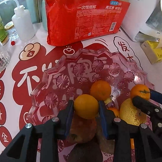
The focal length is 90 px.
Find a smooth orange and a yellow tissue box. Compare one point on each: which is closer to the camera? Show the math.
Smooth orange: pixel (86, 106), depth ≈ 10.4 cm
Yellow tissue box: pixel (155, 51), depth ≈ 27.1 cm
Depths: 10.4 < 27.1
Closer: smooth orange
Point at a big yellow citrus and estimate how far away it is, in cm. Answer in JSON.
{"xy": [130, 112], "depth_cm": 13.9}
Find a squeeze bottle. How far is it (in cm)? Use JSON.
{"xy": [23, 23], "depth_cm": 18.3}
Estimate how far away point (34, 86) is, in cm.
19.6
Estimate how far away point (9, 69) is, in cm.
19.7
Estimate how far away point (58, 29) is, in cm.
18.7
